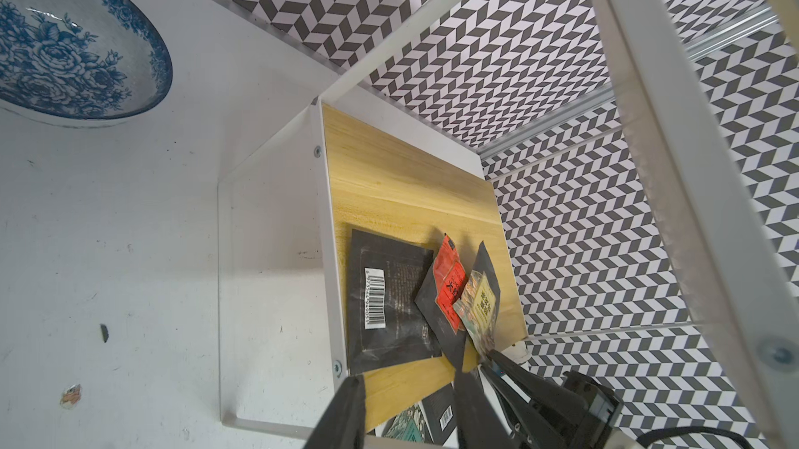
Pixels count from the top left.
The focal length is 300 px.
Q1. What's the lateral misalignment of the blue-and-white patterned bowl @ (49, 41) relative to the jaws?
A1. Left 25.1 centimetres

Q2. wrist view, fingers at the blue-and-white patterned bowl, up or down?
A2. Up

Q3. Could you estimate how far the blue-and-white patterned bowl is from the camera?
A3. 21.9 centimetres

